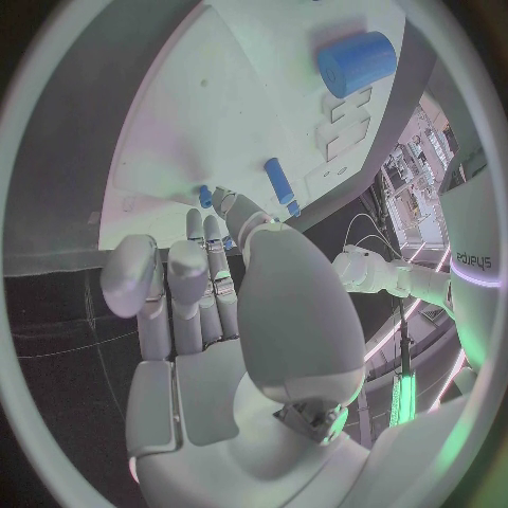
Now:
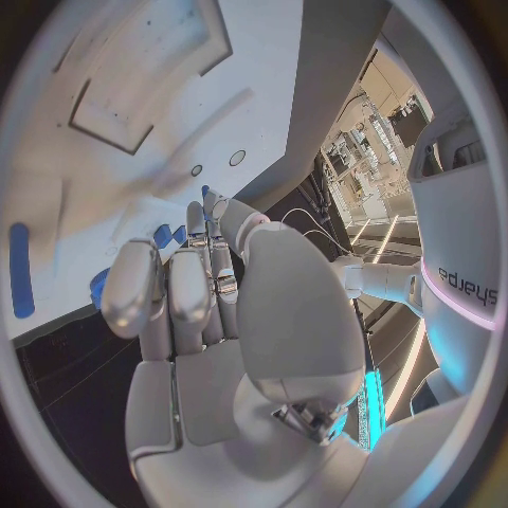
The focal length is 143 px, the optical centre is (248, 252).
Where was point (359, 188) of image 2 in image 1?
[415, 206]
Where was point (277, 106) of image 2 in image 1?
[365, 146]
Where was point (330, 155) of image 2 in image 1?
[387, 167]
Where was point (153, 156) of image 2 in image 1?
[319, 161]
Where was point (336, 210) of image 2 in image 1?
[392, 226]
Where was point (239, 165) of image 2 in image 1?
[339, 174]
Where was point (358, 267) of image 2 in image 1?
[407, 269]
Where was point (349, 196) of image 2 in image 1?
[405, 214]
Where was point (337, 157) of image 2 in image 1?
[394, 170]
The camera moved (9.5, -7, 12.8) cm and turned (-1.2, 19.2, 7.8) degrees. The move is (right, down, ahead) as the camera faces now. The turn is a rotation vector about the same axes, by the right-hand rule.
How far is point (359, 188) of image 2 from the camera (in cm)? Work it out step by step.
In image 1: (415, 206)
Lens distortion: too large to triangulate
Depth by eye ≈ 252.1 cm
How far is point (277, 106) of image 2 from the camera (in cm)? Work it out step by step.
In image 1: (365, 146)
Lens distortion: too large to triangulate
Depth by eye ≈ 11.8 cm
